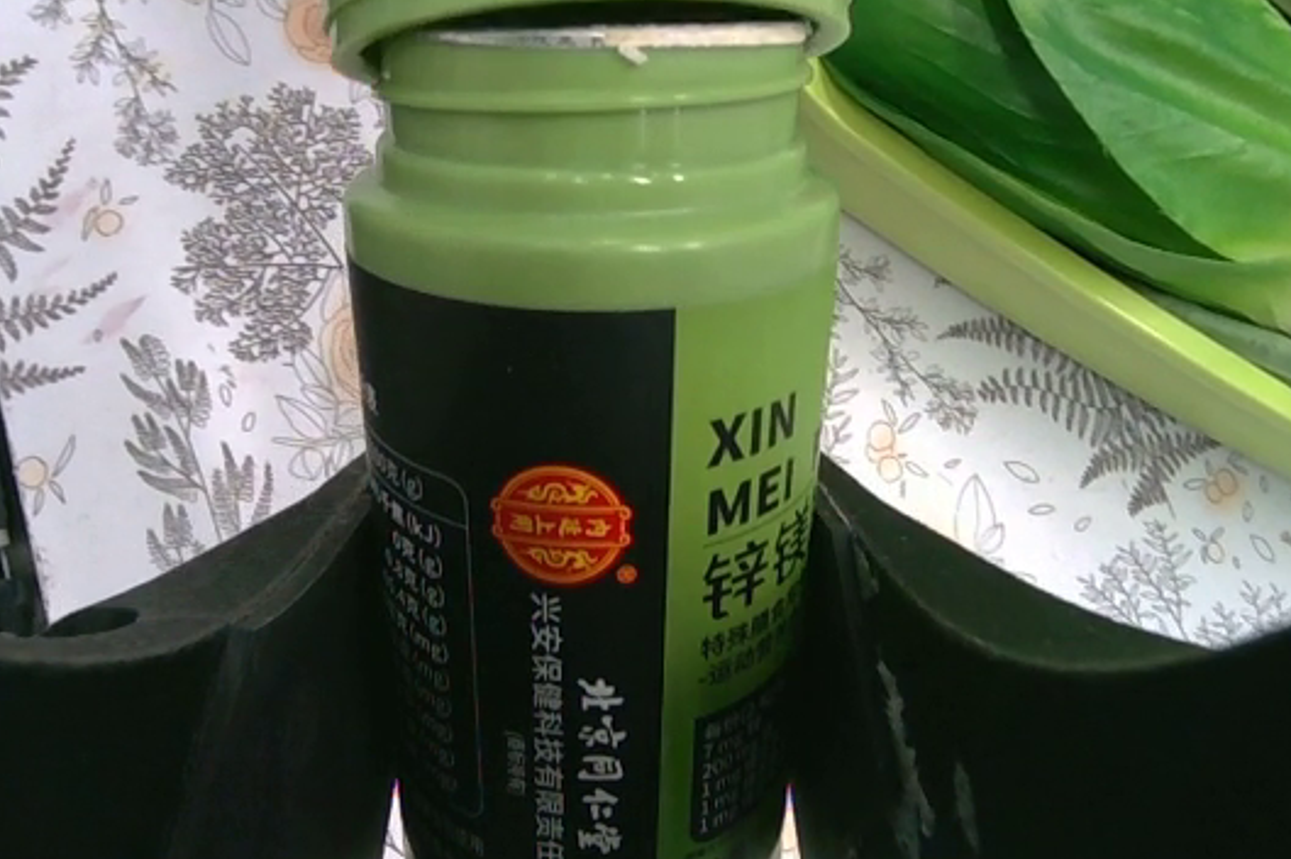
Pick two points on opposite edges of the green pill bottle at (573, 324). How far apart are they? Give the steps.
Physical span ~ 4.4 cm
Endpoints: (357, 324), (828, 324)
Apparent span = 828 - 357 = 471 px
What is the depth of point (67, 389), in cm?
26.6
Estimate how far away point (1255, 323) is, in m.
0.241
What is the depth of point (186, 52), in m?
0.291
